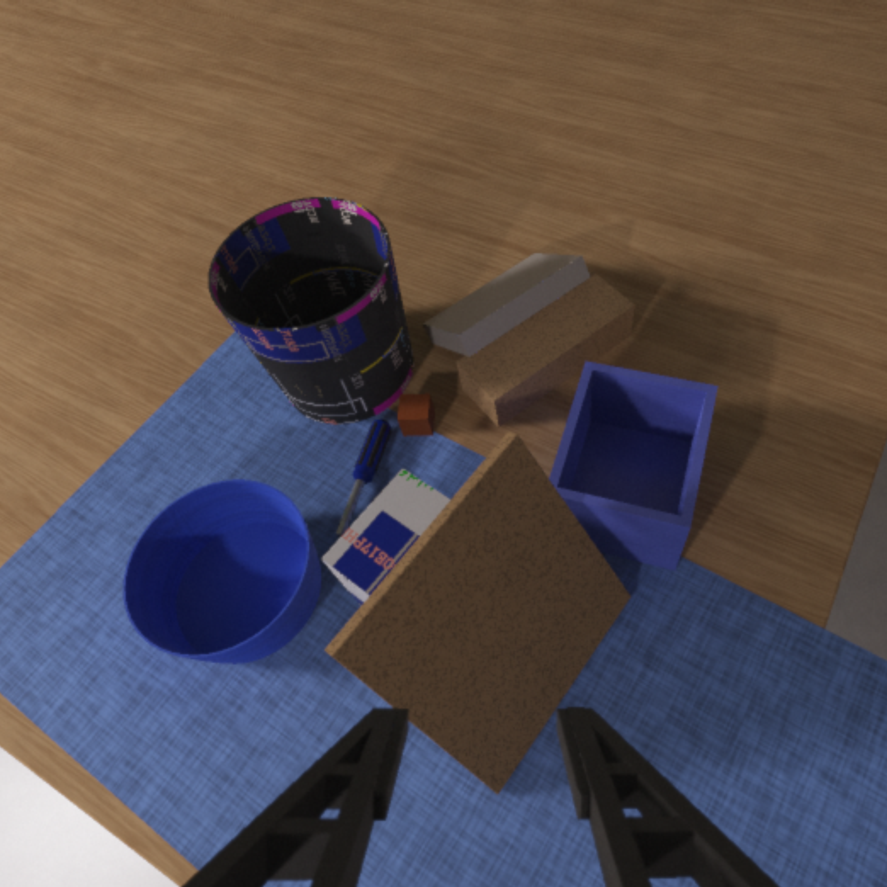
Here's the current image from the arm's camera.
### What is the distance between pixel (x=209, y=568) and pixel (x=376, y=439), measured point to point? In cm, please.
14.5

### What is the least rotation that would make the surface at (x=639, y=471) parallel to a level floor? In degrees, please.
0

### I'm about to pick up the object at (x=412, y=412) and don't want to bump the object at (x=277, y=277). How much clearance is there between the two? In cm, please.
1.2

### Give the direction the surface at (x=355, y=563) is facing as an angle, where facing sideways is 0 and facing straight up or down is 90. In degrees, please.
90

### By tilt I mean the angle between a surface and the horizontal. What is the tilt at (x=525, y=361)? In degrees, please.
0

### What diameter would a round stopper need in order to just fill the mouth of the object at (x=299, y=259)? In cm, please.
11.8

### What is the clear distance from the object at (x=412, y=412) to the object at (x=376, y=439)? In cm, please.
0.8

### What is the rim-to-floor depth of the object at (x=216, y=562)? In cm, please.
4.7

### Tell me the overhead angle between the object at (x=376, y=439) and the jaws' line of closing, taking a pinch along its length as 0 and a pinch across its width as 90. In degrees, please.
76

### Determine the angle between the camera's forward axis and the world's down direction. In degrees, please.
33

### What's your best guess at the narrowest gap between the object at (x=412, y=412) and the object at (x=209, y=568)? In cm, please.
9.8

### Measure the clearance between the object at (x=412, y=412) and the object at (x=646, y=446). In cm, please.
10.6

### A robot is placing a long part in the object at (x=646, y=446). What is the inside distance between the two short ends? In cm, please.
9.0

